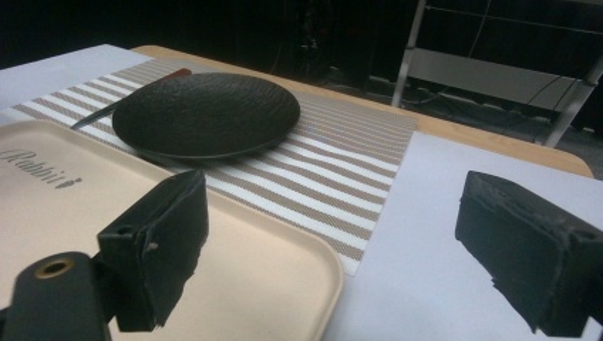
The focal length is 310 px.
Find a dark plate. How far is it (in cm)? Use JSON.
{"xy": [202, 117], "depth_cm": 37.2}
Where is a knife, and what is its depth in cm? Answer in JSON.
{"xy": [97, 115], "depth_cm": 37.2}
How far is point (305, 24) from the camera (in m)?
1.881
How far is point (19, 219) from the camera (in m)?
0.239
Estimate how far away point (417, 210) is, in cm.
27.9
